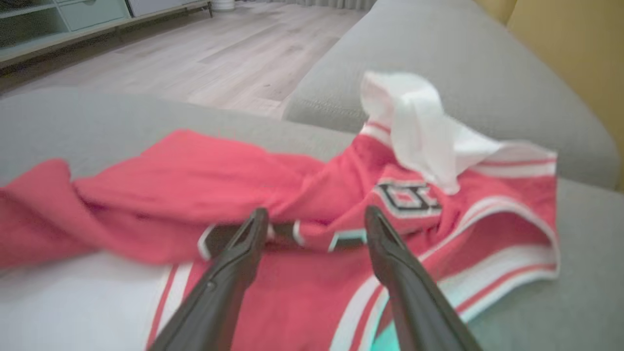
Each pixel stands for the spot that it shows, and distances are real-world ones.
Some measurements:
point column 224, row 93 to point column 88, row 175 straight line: 1.142 m
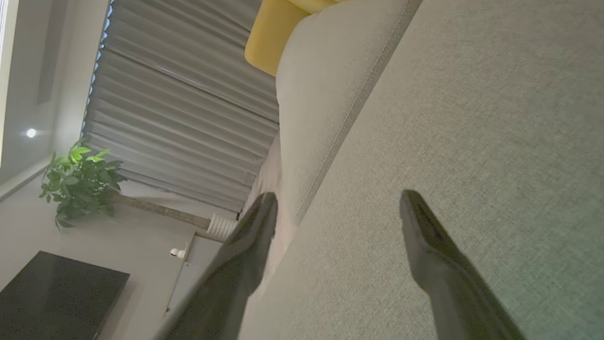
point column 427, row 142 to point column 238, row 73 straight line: 3.669 m
